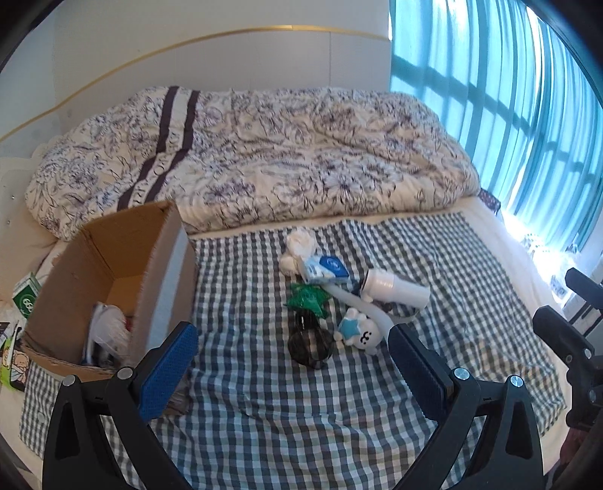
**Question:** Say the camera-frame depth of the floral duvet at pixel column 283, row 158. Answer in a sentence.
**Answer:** I'd estimate 54.8 cm.

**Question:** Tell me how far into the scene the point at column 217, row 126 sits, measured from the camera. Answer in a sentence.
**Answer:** It's 69.5 cm away.

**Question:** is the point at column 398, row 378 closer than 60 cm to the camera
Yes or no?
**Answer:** yes

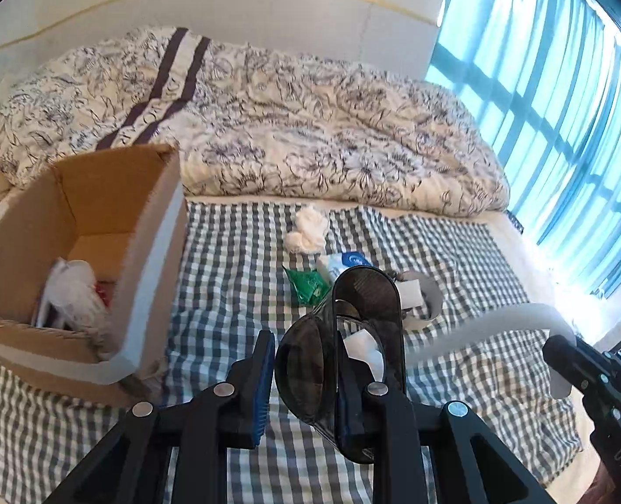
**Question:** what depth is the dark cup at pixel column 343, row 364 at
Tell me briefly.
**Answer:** 9.1 cm.

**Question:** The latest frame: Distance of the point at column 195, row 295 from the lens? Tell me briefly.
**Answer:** About 30.7 cm.

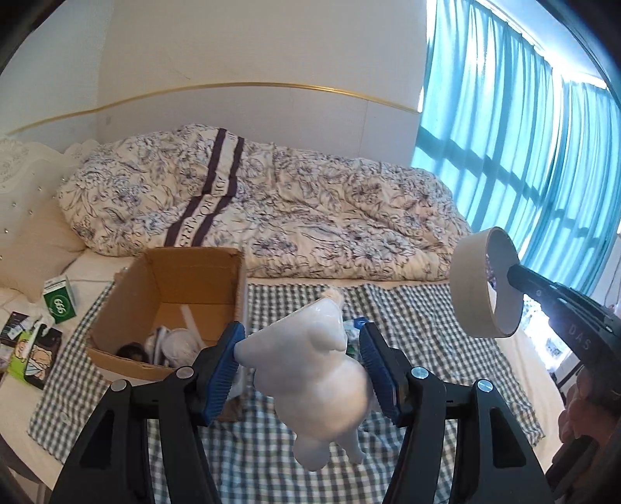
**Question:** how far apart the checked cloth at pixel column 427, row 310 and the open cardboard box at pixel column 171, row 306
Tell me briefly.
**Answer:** About 60.9 cm.

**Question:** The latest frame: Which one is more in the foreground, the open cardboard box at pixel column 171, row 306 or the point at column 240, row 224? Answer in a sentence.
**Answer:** The open cardboard box at pixel column 171, row 306 is nearer.

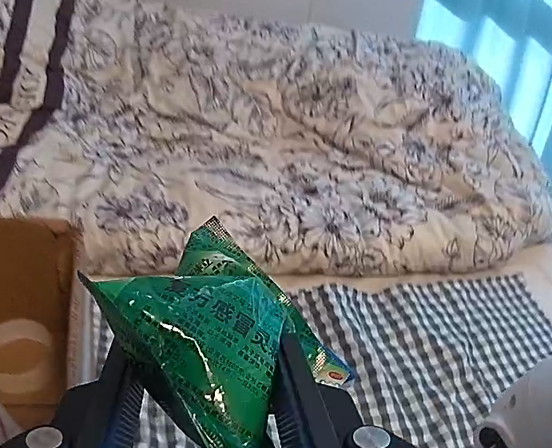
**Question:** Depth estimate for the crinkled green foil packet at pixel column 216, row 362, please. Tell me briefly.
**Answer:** About 9.6 cm.

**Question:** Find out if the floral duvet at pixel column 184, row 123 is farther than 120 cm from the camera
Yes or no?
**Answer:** no

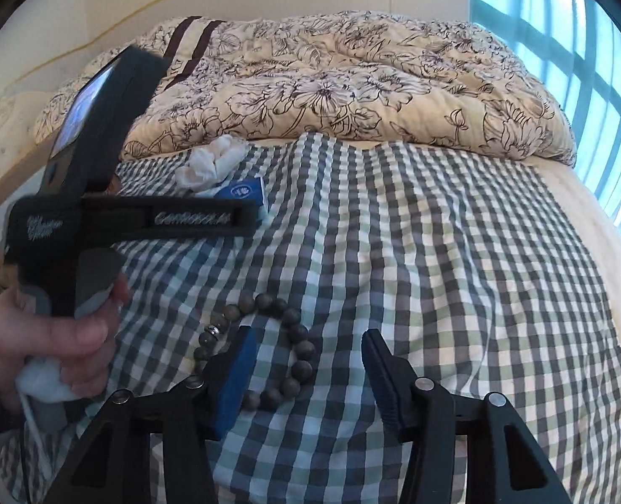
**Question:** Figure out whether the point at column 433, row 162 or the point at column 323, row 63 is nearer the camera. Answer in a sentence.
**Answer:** The point at column 433, row 162 is closer.

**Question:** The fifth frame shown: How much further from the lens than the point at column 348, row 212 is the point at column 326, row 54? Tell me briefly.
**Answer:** About 26.1 cm.

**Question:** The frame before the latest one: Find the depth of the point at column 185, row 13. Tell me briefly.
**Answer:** Roughly 94.9 cm from the viewpoint.

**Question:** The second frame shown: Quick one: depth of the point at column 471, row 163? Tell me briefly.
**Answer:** 54.3 cm from the camera.

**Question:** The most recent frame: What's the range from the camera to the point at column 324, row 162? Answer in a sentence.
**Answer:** The point at column 324, row 162 sits about 27.2 cm away.

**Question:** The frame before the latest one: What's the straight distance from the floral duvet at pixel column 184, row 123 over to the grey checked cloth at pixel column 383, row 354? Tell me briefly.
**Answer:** approx 49.3 cm

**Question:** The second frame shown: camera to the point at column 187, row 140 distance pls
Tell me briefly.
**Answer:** 46.6 cm.

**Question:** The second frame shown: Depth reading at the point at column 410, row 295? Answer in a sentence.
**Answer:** I'd say 29.9 cm.

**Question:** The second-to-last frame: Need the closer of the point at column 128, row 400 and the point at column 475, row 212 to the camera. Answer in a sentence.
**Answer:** The closer one is the point at column 128, row 400.

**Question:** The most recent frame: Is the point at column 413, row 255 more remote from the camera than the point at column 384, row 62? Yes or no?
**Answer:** no

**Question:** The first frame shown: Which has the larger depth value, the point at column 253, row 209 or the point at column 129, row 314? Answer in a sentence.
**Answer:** The farther one is the point at column 253, row 209.

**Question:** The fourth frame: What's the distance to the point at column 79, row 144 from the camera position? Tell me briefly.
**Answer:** About 71.3 cm from the camera.

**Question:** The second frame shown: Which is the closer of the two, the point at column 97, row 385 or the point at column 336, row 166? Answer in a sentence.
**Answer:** The point at column 97, row 385 is the nearer one.

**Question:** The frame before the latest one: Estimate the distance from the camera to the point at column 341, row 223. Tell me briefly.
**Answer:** About 65.5 cm from the camera.

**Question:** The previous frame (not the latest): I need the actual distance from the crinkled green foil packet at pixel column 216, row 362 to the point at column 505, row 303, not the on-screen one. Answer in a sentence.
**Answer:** It comes to 66.0 cm.

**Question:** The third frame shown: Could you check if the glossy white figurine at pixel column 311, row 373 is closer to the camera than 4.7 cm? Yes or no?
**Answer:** no

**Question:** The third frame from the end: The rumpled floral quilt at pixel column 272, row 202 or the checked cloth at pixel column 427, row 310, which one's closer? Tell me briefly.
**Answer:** Going with the checked cloth.

